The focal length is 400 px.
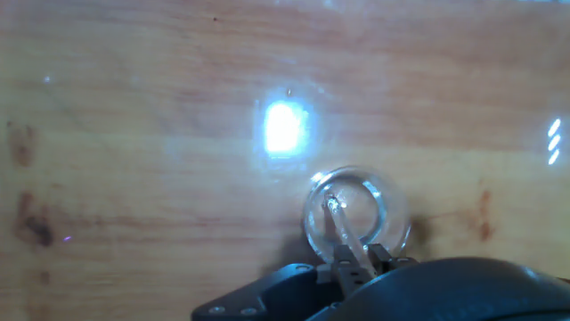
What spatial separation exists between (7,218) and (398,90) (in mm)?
419

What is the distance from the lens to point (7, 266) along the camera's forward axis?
40.9cm

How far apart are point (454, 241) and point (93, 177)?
0.369 metres

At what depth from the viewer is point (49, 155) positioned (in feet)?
1.348

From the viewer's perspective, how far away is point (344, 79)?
41.4 centimetres

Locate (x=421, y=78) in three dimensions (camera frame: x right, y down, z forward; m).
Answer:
(0.134, -0.085, 0.414)

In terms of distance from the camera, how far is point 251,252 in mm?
406

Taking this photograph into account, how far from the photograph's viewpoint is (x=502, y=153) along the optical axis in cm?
40.9

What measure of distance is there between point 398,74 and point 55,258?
39.5cm

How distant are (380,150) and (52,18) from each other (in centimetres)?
36.3

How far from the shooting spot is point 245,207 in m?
0.408

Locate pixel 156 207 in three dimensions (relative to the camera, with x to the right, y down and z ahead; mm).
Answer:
(-136, 46, 408)

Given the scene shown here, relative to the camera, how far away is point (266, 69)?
1.358ft

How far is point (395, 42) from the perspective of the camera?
1.365ft

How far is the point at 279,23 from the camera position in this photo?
417 millimetres

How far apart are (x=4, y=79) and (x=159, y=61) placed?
160 millimetres

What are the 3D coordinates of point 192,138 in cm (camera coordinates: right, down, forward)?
(-10.0, -2.4, 41.1)

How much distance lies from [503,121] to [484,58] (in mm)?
68
